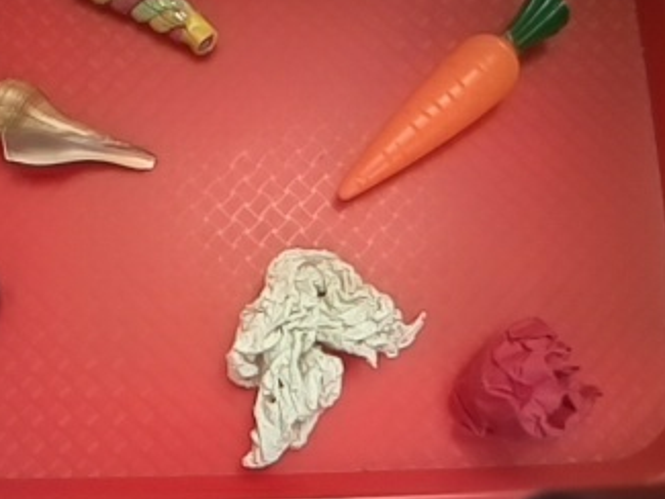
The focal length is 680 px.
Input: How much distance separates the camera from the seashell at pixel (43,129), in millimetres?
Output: approximately 268 millimetres
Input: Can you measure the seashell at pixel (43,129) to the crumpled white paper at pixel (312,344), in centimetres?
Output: approximately 13.9 centimetres
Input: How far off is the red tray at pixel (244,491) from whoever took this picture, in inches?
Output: approximately 10.1 inches
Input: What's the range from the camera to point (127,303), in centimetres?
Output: approximately 27.6 centimetres
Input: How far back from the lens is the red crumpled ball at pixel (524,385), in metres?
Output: approximately 0.257 metres
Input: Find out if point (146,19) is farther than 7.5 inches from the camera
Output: yes
